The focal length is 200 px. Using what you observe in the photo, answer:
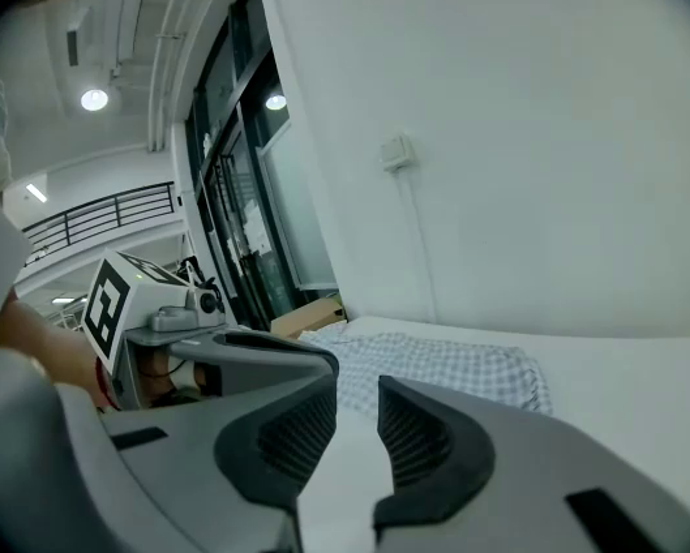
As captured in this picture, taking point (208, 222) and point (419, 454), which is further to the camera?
point (208, 222)

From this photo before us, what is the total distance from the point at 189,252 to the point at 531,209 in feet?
15.86

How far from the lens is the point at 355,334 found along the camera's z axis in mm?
628

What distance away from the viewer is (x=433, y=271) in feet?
1.77

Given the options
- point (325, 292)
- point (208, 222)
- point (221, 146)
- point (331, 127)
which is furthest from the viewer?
point (208, 222)

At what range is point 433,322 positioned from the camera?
0.59m

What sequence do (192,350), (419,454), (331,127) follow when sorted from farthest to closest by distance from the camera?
(331,127)
(192,350)
(419,454)

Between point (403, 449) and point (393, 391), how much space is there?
3.2cm

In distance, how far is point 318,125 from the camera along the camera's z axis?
633 millimetres

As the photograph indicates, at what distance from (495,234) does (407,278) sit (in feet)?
0.94

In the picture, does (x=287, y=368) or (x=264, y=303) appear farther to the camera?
(x=264, y=303)

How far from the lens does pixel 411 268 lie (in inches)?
23.00

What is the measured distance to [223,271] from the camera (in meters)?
3.37

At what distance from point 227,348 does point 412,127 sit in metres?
0.62

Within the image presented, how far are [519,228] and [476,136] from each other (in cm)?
24.4

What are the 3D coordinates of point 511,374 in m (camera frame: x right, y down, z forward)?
(0.272, 0.162, 0.238)

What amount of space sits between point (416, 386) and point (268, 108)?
7.052 ft

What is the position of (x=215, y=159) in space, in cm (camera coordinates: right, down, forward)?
(-163.3, -146.2, 204.6)

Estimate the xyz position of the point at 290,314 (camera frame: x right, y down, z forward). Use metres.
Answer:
(-0.240, 0.167, 0.837)

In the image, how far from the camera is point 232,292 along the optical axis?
334.5cm

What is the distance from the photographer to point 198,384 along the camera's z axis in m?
0.09

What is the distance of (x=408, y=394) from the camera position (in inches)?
3.05

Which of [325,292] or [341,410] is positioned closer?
[341,410]
